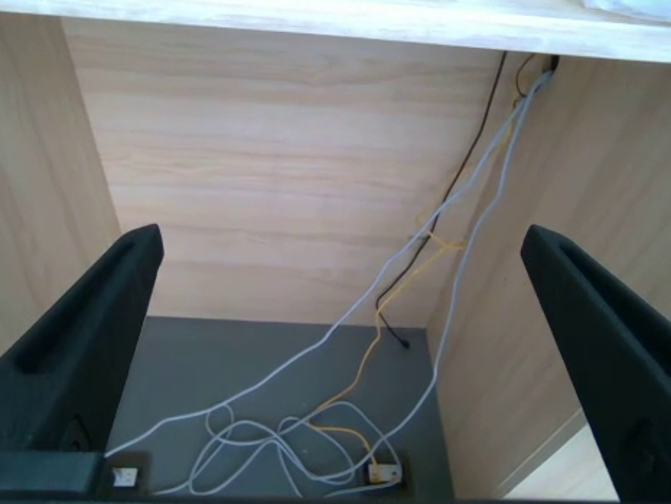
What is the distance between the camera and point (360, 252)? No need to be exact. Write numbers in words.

One hundred seven centimetres.

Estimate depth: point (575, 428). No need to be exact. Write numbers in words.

Sixty-five centimetres.

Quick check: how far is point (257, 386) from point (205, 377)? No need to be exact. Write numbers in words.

Twelve centimetres.

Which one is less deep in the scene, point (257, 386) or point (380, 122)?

Point (380, 122).

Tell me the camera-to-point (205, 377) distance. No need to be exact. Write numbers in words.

One hundred eleven centimetres.

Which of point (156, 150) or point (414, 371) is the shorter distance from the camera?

Point (156, 150).

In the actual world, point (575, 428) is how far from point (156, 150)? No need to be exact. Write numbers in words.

Seventy-nine centimetres.

